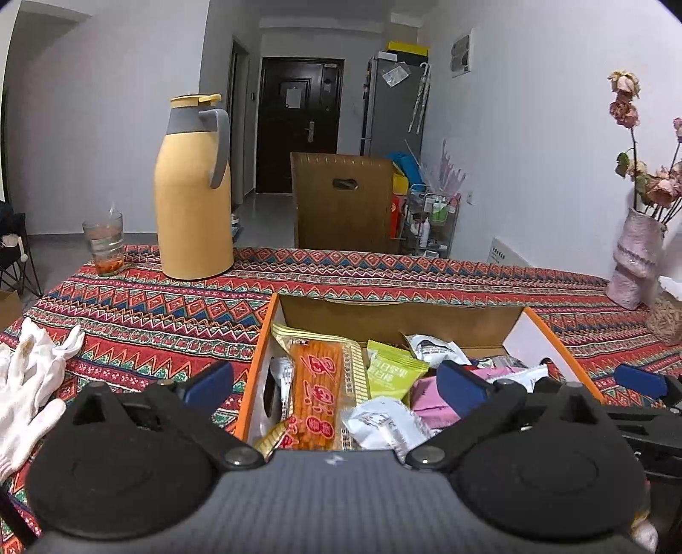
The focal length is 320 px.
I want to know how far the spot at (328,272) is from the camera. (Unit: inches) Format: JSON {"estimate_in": 22.7}
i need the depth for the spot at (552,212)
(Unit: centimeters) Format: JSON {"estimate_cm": 104.5}
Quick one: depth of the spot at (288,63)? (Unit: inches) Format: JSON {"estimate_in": 148.9}
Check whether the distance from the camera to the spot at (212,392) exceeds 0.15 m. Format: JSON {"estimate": false}
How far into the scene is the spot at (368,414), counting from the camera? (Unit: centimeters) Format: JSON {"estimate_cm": 22.9}
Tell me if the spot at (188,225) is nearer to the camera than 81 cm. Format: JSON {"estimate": true}
